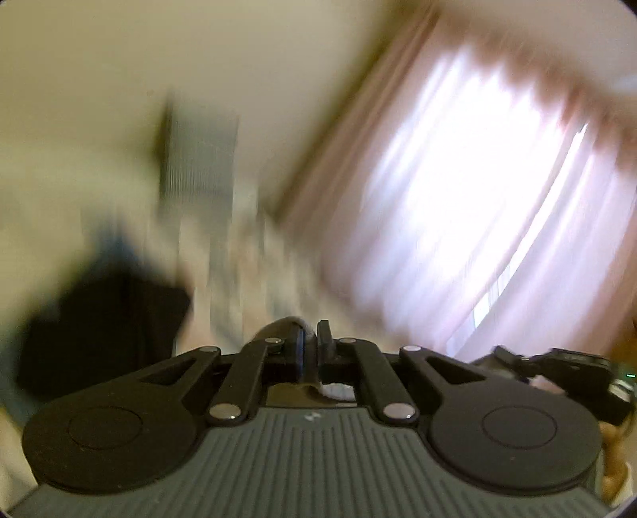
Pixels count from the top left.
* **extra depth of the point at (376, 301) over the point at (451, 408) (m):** 1.855
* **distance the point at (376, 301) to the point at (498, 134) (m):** 1.339
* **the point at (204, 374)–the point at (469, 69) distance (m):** 2.146
